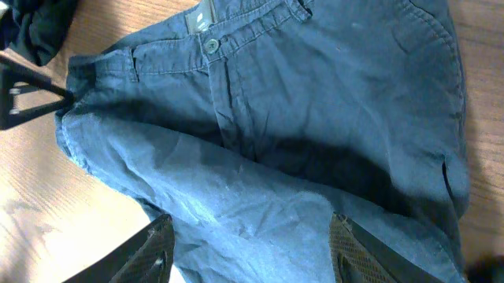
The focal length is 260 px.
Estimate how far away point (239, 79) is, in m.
0.276
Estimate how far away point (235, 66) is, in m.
0.276
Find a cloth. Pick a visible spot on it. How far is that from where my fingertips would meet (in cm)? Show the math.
Where the fingertips would meet: pixel (249, 234), depth ≈ 9.5 cm
Cloth: pixel (264, 123), depth ≈ 26.5 cm
Ahead = object depth − fingertip depth = 26.5 − 9.5 = 17.0 cm
Right of the fingertips ≈ 1.6 cm
Down from the fingertips ≈ -5.3 cm
Straight-line distance = √(ahead² + right² + down²) = √(17.0² + 1.6² + (-5.3)²) = 17.9 cm
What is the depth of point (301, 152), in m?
0.252
